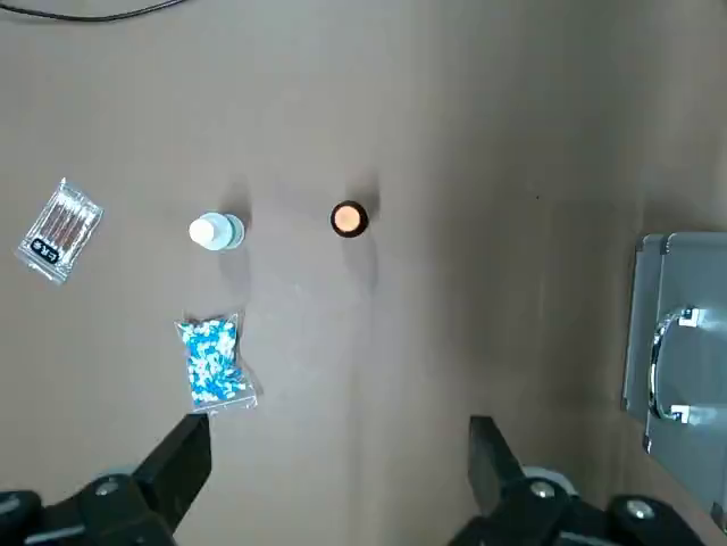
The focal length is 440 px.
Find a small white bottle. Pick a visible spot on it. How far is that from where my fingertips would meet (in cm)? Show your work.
Where the fingertips would meet: pixel (342, 422), depth: about 15.6 cm
Small white bottle: pixel (216, 232), depth: about 52.2 cm
Forward = object depth - fingertip depth = 52.2 - 15.6 = 36.6 cm
Right of the fingertips: about -16.8 cm
Down from the fingertips: about -10.6 cm
Distance = sqrt(forward^2 + right^2 + down^2) = sqrt(36.6^2 + (-16.8)^2 + (-10.6)^2) = 41.6 cm
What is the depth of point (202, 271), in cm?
61.1
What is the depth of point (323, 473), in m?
0.637
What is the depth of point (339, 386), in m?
0.624
